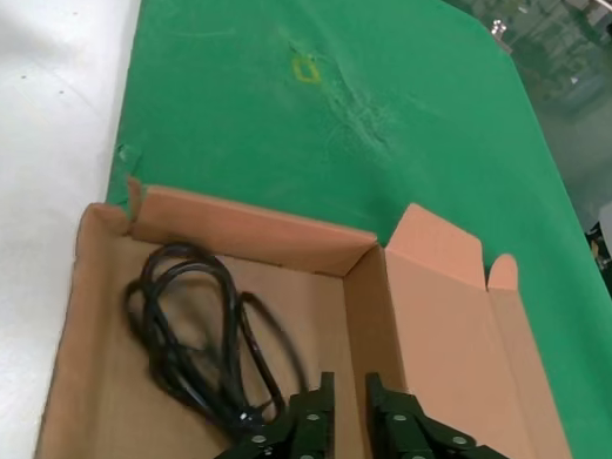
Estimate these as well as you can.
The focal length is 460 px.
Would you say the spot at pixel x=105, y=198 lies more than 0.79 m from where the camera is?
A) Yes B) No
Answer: B) No
